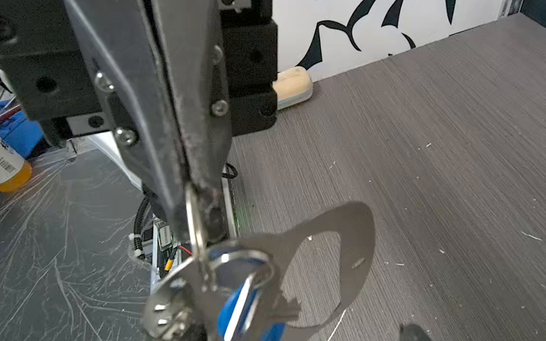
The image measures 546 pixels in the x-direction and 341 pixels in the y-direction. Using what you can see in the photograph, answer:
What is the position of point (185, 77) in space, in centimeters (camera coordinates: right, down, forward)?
(-2.6, -2.7, 10.3)

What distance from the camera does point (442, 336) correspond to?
1.190ft

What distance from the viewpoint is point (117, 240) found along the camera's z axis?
54.3cm

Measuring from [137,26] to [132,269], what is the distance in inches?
18.32

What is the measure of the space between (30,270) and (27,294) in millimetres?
40

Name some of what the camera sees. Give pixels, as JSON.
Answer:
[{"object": "silver cut key", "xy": [286, 307]}, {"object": "keyring", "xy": [356, 242]}]

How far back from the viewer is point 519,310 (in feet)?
1.171

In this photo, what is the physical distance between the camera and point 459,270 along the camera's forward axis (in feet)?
1.305

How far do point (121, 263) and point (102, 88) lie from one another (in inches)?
18.37

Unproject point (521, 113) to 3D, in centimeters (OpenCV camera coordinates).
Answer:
(42.8, -9.2, 51.7)

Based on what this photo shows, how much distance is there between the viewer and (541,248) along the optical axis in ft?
1.275

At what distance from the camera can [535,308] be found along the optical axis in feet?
1.160

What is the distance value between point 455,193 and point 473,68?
0.300 metres

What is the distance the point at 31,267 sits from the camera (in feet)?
1.801

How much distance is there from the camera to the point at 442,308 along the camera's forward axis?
14.88 inches

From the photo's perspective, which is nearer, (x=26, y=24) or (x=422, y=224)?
(x=26, y=24)

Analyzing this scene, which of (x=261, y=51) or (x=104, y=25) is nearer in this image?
(x=104, y=25)

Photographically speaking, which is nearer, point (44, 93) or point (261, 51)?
point (44, 93)
